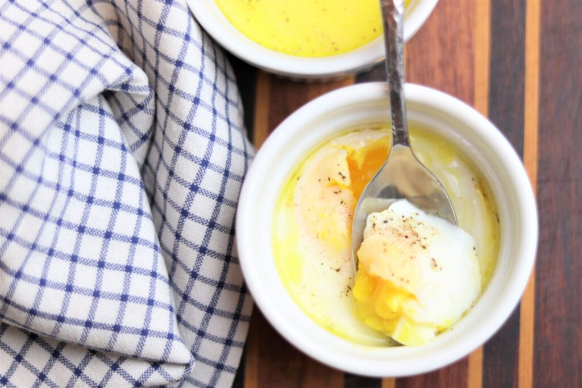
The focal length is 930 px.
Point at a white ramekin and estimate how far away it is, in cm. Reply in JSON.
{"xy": [362, 115], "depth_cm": 30.5}
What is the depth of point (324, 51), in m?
0.314
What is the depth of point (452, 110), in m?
0.291
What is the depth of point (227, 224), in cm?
31.4
